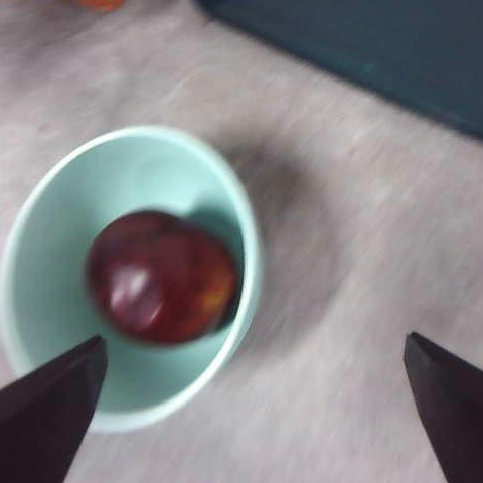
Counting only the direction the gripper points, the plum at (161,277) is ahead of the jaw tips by 5.9 cm.
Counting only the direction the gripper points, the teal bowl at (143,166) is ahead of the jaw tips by 11.1 cm.
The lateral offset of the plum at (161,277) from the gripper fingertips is 3.8 cm to the left.
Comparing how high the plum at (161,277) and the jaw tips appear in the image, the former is higher.
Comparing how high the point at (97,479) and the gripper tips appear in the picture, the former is lower.
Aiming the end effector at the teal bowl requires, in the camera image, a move up.
